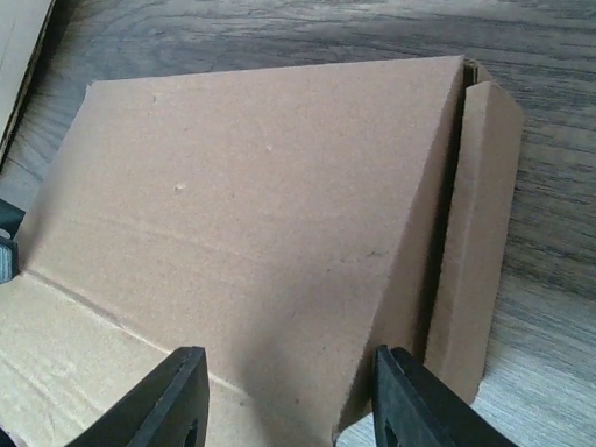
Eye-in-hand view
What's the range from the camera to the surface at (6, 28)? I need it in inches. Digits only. 13.8
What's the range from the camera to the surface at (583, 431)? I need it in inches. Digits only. 5.5
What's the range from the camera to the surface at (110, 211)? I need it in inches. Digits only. 6.3
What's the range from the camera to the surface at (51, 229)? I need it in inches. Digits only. 7.0
